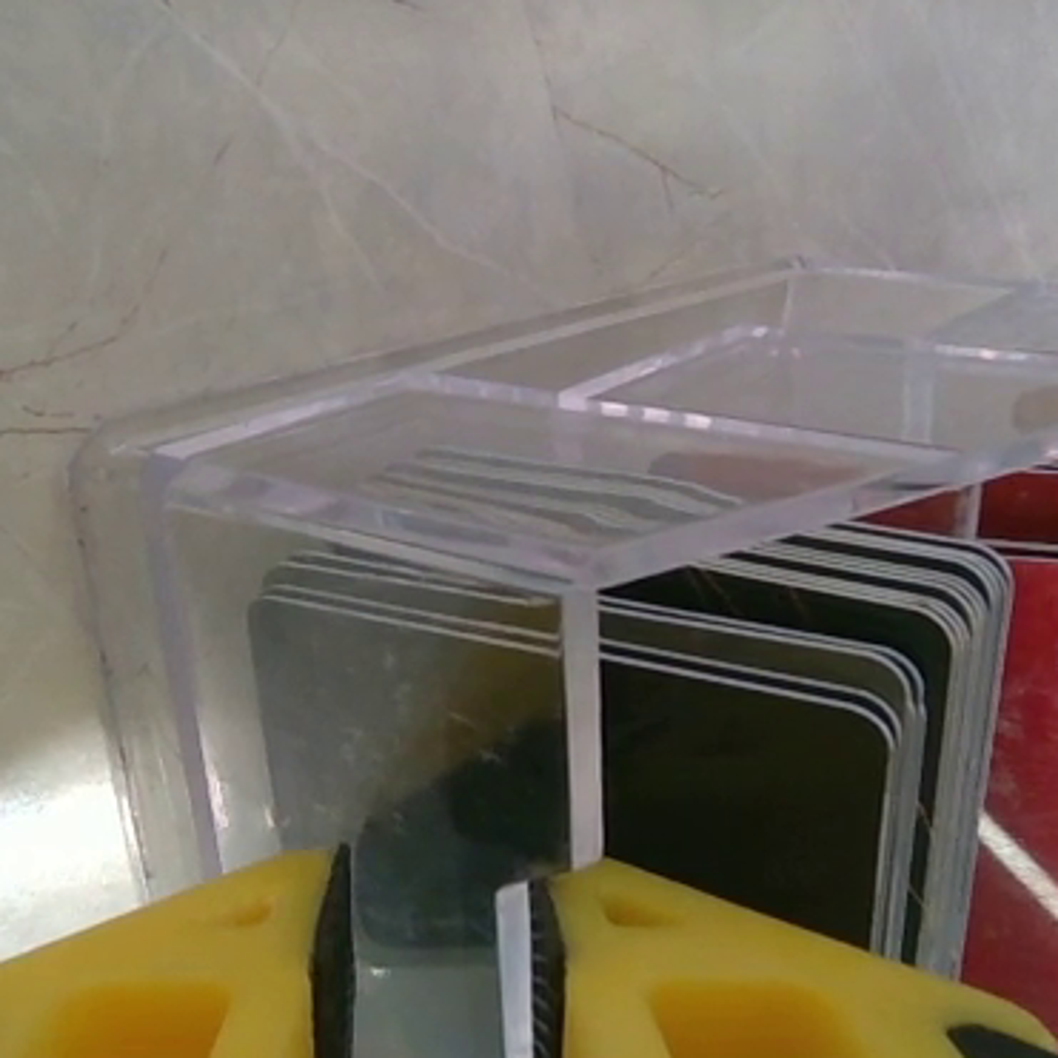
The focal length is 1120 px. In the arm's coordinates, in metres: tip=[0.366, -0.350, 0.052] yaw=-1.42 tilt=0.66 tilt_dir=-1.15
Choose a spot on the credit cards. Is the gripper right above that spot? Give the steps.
Credit cards: pixel (759, 771)
Where the gripper would land: (438, 912)
Gap right in the picture ≈ 0.015 m
Gap up in the picture ≈ 0.017 m
Picture right, in the arm's axes = (cos(yaw), sin(yaw)) = (cos(-1.42), sin(-1.42)) = (0.150, -0.989)
Picture up, in the arm's axes = (-sin(yaw), cos(yaw)) = (0.989, 0.150)
Move = gap right · picture right + gap up · picture up = 0.015 · (0.150, -0.989) + 0.017 · (0.989, 0.150) = (0.019, -0.012) m
Goal = tip + move = (0.366, -0.350) + (0.019, -0.012) = (0.385, -0.362) m
Length of the move = √(0.019² + (-0.012)²) = 0.022 m
Lined up (within 0.02 m)? 0.022 ≥ 0.02, so no
